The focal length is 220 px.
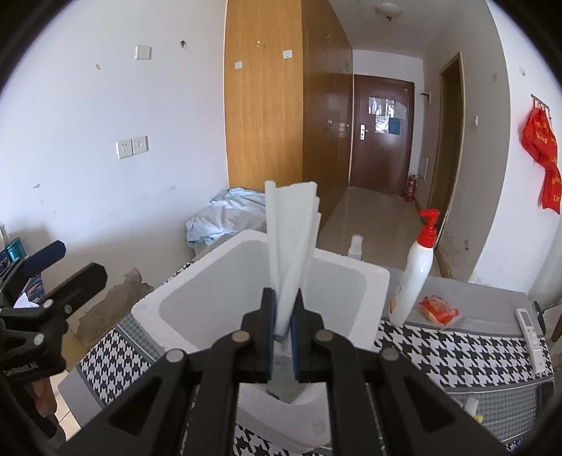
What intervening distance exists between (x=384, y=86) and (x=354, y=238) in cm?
366.1

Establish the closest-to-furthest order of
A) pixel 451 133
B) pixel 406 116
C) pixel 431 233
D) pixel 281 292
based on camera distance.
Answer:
pixel 281 292 < pixel 431 233 < pixel 451 133 < pixel 406 116

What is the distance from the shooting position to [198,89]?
102.5 centimetres

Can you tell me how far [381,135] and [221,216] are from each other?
120.86 inches

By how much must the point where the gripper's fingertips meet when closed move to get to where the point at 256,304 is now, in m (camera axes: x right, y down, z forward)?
(-0.036, 0.054, 0.155)

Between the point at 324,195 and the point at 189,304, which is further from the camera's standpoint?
the point at 324,195

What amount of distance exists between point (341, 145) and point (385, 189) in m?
1.428

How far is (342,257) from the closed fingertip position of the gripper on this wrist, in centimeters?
10.8

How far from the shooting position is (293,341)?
8.1 cm

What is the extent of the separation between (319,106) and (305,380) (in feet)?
5.573

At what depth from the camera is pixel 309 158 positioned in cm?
139.7

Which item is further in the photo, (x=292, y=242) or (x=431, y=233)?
(x=431, y=233)

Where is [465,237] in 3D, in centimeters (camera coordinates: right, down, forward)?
(135.2, -0.9, 115.0)

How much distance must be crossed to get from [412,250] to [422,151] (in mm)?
3438

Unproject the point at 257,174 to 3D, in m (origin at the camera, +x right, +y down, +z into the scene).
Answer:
(-0.164, -0.449, 1.453)

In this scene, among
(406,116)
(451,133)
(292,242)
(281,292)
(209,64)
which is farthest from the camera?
(406,116)

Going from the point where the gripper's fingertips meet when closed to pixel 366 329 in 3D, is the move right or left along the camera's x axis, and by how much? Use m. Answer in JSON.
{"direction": "right", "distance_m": 0.060}

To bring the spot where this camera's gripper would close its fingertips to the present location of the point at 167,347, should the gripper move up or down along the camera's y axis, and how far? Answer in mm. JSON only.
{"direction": "down", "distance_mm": 38}

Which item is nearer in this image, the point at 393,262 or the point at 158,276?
the point at 158,276

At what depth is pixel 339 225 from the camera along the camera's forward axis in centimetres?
231.1

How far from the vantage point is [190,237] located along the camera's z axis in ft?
3.980

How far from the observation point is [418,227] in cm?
226.9

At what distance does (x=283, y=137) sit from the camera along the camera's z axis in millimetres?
1246

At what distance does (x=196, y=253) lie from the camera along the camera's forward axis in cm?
129.8

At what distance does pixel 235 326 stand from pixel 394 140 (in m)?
3.705

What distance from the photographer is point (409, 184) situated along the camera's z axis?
2.994m

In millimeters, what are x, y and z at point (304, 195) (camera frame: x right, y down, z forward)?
(16, -30, 149)
